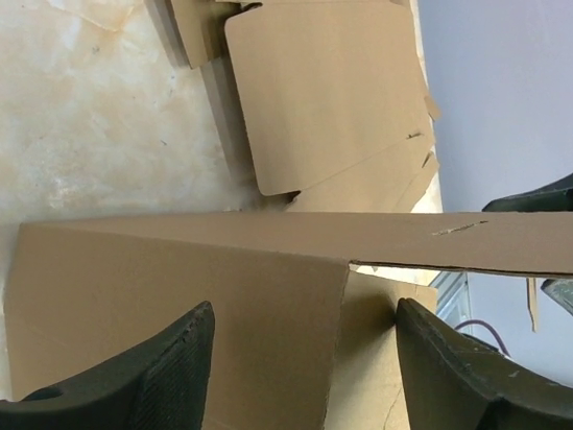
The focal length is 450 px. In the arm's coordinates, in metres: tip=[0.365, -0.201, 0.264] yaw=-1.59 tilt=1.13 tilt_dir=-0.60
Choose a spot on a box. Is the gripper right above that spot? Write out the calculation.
Box: at (108, 276)
Where the gripper would land: (308, 308)
Offset right in the picture ≈ -0.011 m
Offset up in the picture ≈ 0.006 m
Picture right, in the arm's axes = (cos(yaw), sin(yaw)) = (cos(-1.59), sin(-1.59)) = (-0.019, -1.000)
Picture up, in the arm's axes = (-sin(yaw), cos(yaw)) = (1.000, -0.019)
Move = offset right · picture right + offset up · picture up = -0.011 · (-0.019, -1.000) + 0.006 · (1.000, -0.019) = (0.006, 0.011) m
Target = tip + move = (0.365, -0.201) + (0.006, 0.011) = (0.371, -0.190) m
Length of the move = √(0.006² + 0.011²) = 0.013 m
Lined up (within 0.02 m)? 0.013 < 0.02, so yes
